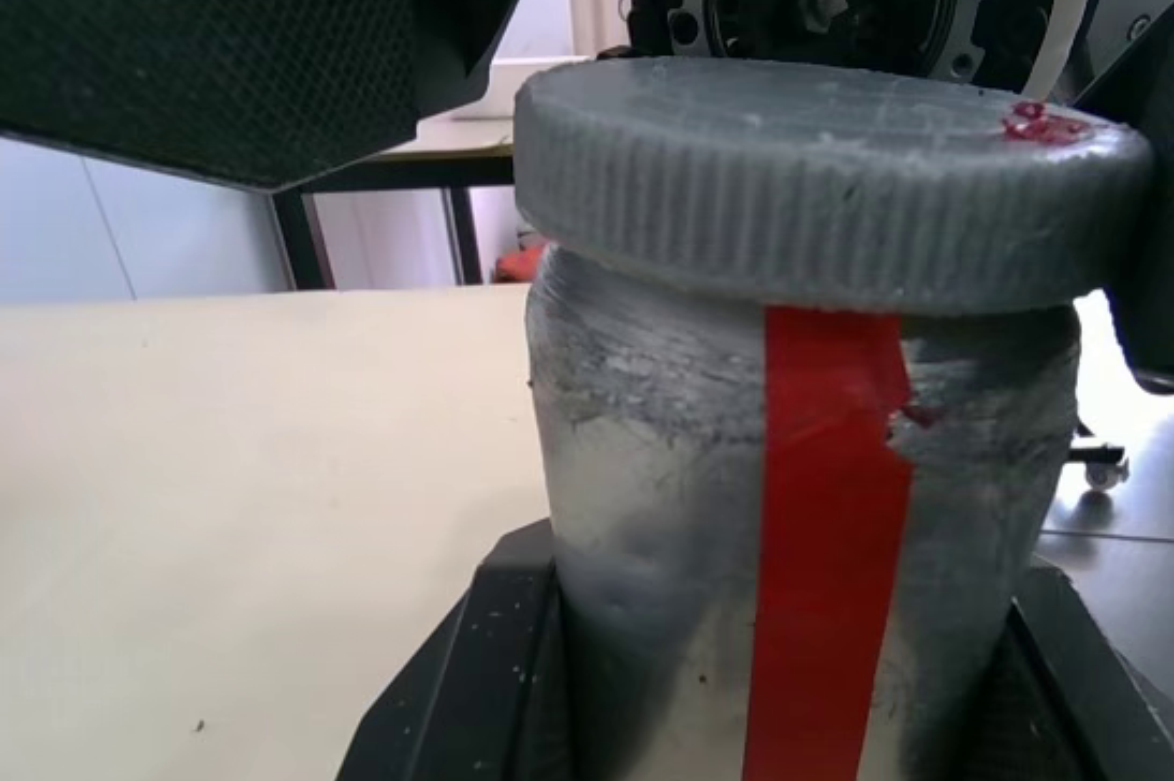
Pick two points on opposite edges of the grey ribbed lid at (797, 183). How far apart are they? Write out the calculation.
Physical span ≈ 4.5 cm
Endpoints: (515, 154), (1134, 219)
Apparent span = √((1134 − 515)² + (219 − 154)²) = 622 px
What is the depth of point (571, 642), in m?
0.077
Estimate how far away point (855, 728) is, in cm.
6.9
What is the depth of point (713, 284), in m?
0.055
